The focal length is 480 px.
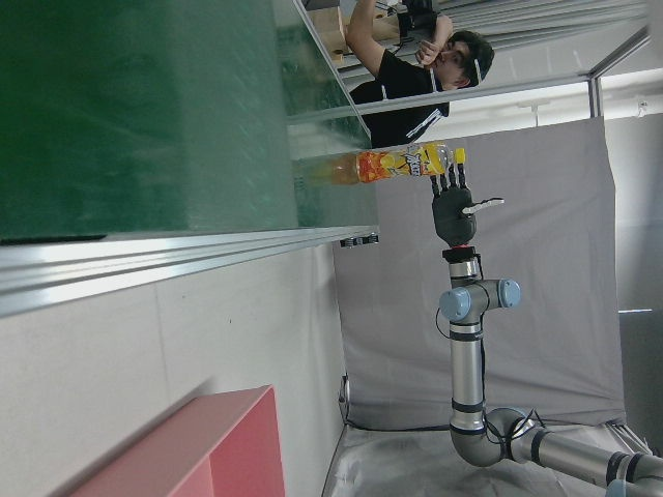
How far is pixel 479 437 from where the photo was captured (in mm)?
1199

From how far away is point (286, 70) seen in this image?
1.530 feet

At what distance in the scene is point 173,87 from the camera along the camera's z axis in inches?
9.14

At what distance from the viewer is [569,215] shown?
5.159 feet

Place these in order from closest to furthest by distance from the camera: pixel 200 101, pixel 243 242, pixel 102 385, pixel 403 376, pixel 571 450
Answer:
1. pixel 200 101
2. pixel 243 242
3. pixel 102 385
4. pixel 571 450
5. pixel 403 376

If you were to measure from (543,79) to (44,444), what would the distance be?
1.681 m

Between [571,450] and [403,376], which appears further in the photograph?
[403,376]

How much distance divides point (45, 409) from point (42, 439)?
2.3 cm

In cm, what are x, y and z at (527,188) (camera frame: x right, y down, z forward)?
(64.7, -19.7, 158.6)

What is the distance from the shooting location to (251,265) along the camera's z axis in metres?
0.891

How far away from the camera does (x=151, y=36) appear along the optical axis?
0.215m

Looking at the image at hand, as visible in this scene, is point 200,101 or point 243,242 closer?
point 200,101

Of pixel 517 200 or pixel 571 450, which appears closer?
pixel 571 450

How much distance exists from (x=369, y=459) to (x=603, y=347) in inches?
33.85

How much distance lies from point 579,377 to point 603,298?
27.7 cm

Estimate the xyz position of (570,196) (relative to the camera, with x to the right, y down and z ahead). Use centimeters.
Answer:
(77.8, -17.0, 156.6)

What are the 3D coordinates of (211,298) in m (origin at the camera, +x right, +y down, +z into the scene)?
(-0.181, 0.076, 0.714)

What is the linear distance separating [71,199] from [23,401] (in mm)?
292

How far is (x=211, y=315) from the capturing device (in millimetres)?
709

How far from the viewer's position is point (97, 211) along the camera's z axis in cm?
17.0

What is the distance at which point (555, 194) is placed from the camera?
1573mm

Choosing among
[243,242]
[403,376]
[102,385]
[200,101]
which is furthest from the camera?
[403,376]

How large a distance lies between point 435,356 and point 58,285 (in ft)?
5.397
